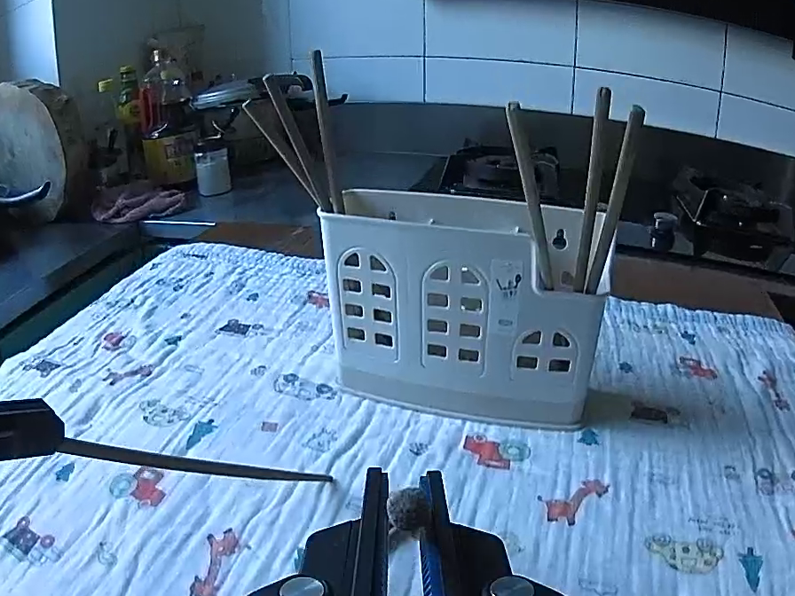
Query: Assuming the lens faces north, is the chopstick near (528, 180) east or west of the black gas hob near (710, 220)?
Result: West
Query: If this image were rotated 180 degrees, on which side of the chopstick near (528, 180) would the black gas hob near (710, 220) be, left or right?
Result: Left
Query: If the two were slid sideways, each keeping its distance from the camera, until they overlapped in the picture, which of the chopstick near (528, 180) or the black gas hob near (710, 220) would be partly hidden?
Result: The black gas hob
